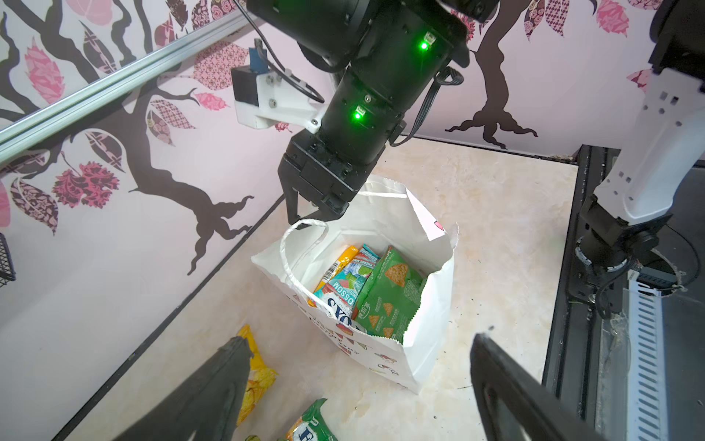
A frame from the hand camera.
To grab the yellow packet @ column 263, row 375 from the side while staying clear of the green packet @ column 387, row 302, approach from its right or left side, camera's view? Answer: Left.
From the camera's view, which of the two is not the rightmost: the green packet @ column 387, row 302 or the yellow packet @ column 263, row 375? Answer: The yellow packet.
